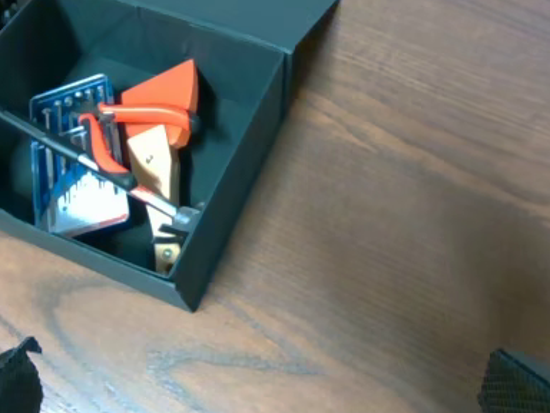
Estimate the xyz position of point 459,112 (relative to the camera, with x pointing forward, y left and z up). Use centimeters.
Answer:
(41.2, -16.0, 8.1)

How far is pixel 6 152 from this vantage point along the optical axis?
0.369m

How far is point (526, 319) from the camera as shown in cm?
33.7

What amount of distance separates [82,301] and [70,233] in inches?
2.02

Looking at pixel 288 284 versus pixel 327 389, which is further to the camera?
pixel 288 284

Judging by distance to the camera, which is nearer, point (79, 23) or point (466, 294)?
point (466, 294)

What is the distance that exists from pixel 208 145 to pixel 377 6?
22.7 cm

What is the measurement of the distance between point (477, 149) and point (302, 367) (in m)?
0.232

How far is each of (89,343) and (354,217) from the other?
0.215 meters

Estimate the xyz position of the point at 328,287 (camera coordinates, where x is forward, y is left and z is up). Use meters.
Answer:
(0.340, -0.039, -0.059)

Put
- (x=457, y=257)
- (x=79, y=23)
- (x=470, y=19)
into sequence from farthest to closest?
(x=470, y=19), (x=79, y=23), (x=457, y=257)

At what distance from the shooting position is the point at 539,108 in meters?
0.418

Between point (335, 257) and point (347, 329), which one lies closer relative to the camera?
point (347, 329)

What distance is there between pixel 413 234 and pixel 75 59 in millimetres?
327

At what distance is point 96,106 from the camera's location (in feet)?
1.181

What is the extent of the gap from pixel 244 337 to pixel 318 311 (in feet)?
0.184

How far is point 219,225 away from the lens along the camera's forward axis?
31.7 cm

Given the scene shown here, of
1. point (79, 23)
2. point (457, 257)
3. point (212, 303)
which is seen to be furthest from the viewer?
point (79, 23)

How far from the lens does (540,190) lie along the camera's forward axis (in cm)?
38.2

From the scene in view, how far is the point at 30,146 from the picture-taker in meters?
0.377

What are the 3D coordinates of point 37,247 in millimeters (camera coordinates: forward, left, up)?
(341, 179, -31)

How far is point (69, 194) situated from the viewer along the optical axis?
1.129 feet

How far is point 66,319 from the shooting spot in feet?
1.052
